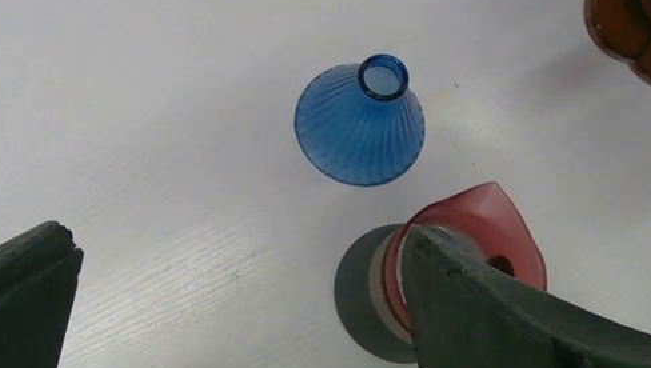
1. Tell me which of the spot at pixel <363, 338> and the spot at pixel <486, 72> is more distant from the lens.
Of the pair the spot at pixel <363, 338> and the spot at pixel <486, 72>, the one farther out is the spot at pixel <486, 72>.
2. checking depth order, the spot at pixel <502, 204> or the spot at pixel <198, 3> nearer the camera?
Checking the spot at pixel <502, 204> against the spot at pixel <198, 3>, the one with less depth is the spot at pixel <502, 204>.
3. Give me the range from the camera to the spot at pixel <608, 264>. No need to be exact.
The spot at pixel <608, 264> has a depth from the camera of 43 cm.
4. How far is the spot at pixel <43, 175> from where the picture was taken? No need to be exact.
Along the camera's viewing axis, the spot at pixel <43, 175> is 39 cm out.
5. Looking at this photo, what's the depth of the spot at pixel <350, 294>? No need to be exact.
The camera's distance to the spot at pixel <350, 294> comes out to 39 cm.
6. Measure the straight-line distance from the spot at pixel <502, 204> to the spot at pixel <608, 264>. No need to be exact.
The real-world distance between the spot at pixel <502, 204> and the spot at pixel <608, 264> is approximately 18 cm.
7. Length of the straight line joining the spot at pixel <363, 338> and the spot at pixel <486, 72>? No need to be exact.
A straight line from the spot at pixel <363, 338> to the spot at pixel <486, 72> would be 22 cm long.
